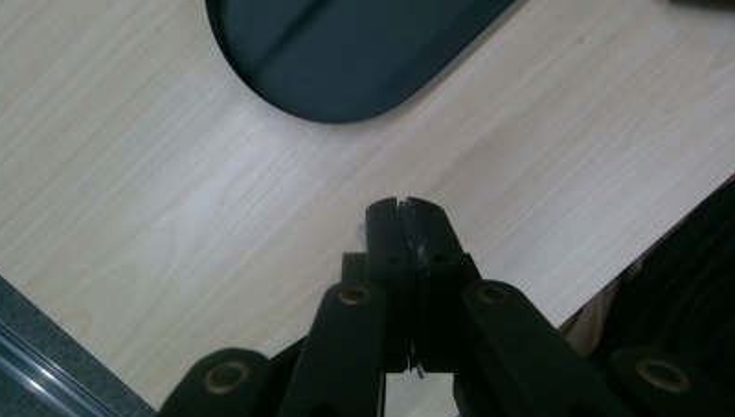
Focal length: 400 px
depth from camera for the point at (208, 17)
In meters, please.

Looks like 0.23 meters.

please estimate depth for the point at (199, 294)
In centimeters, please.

Looks like 28 centimeters.

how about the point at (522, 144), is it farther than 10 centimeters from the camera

Yes.

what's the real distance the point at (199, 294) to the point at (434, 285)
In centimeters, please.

About 25 centimeters.

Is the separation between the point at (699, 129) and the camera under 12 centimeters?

No.

